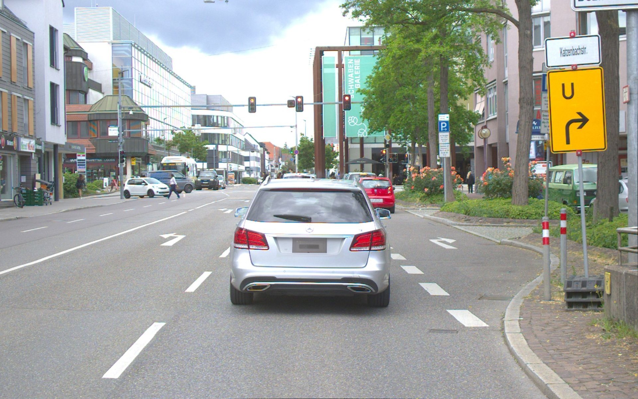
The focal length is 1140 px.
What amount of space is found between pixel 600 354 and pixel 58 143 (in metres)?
60.1

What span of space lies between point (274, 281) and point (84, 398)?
437cm

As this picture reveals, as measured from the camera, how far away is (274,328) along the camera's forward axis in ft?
38.2

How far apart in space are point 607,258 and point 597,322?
7403 millimetres

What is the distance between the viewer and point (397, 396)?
8.02 metres

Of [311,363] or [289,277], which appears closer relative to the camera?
[311,363]

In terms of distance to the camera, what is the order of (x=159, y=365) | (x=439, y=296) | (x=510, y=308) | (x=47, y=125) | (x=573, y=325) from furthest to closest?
(x=47, y=125) → (x=439, y=296) → (x=510, y=308) → (x=573, y=325) → (x=159, y=365)

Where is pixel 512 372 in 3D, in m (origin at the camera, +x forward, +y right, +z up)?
(9.07, 1.56, -1.40)

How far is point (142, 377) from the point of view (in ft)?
28.4

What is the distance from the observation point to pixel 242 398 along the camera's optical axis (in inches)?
313

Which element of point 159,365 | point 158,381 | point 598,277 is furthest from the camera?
point 598,277

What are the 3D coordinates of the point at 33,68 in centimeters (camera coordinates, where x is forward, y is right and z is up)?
(5748, -1429, 634)

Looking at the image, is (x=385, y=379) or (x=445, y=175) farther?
(x=445, y=175)

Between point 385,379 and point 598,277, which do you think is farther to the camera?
point 598,277

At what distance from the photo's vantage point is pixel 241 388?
8.26 meters

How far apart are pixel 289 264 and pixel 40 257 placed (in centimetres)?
955

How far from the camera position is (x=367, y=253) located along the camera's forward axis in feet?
39.5

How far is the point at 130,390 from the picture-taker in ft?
26.5

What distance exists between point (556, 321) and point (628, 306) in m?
1.57

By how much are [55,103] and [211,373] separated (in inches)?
2175

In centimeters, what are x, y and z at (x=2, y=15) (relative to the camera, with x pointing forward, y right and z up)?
(5123, -1413, 803)

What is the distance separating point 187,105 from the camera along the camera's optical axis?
2908 inches

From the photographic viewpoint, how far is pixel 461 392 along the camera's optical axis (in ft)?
27.1
